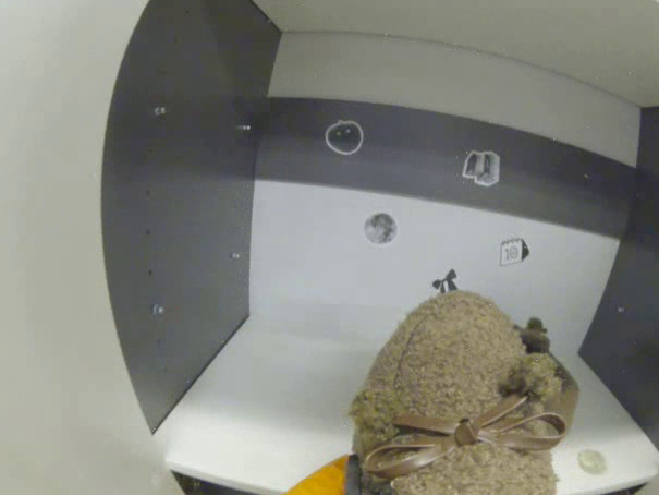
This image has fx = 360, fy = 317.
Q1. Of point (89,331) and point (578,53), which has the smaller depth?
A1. point (89,331)

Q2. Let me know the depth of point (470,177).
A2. 14.5 inches

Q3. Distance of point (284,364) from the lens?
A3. 14.5 inches

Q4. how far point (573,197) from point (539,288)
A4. 5.6 inches

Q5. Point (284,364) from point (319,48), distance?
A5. 16.5 inches

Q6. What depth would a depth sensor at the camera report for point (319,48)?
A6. 13.8 inches

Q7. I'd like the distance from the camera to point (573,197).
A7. 14.0 inches

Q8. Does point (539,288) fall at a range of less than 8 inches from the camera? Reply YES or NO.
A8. NO

